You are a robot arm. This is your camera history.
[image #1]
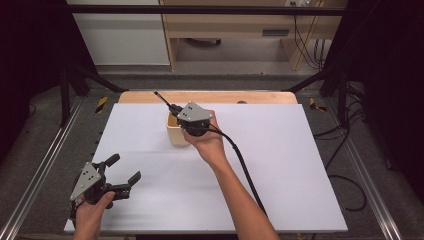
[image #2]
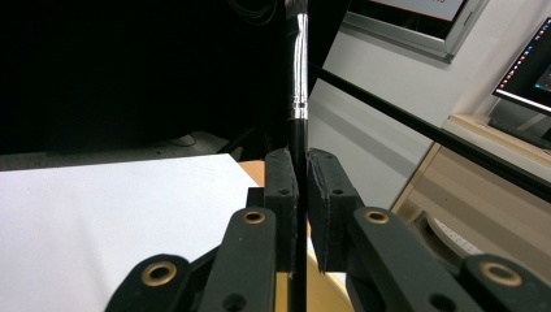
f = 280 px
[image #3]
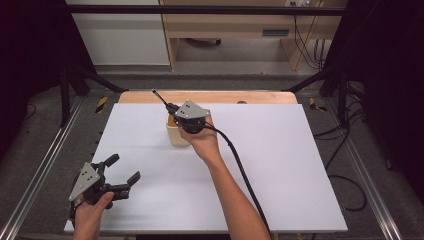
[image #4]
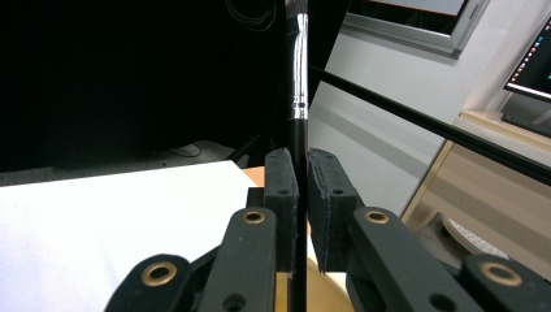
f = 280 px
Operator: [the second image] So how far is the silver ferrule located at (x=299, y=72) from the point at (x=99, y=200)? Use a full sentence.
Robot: A string stretched from the silver ferrule located at (x=299, y=72) to the point at (x=99, y=200) would measure 0.312 m.
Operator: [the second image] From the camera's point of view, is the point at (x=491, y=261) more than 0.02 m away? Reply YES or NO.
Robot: YES
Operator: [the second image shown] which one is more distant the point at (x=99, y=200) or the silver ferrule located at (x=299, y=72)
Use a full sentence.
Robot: Out of the point at (x=99, y=200) and the silver ferrule located at (x=299, y=72), the one further from the camera is the point at (x=99, y=200).
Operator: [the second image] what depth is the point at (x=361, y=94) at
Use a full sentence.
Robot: The point at (x=361, y=94) lies at roughly 1.106 m from the camera.
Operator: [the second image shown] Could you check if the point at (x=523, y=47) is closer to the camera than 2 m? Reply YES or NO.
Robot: YES
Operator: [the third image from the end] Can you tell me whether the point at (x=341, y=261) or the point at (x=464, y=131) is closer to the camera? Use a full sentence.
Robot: Out of the point at (x=341, y=261) and the point at (x=464, y=131), closest to the camera is the point at (x=341, y=261).
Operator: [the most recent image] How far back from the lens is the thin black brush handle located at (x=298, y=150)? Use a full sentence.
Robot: In camera coordinates, the thin black brush handle located at (x=298, y=150) has a depth of 0.095 m.
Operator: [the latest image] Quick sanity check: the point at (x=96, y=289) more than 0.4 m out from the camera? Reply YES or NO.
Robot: NO
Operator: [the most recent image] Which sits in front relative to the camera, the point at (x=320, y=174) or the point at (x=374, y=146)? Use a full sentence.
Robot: Between the point at (x=320, y=174) and the point at (x=374, y=146), the one closer to the camera is the point at (x=320, y=174).
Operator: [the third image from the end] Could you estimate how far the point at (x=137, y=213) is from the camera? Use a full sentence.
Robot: The z-distance from the camera to the point at (x=137, y=213) is 0.320 m.
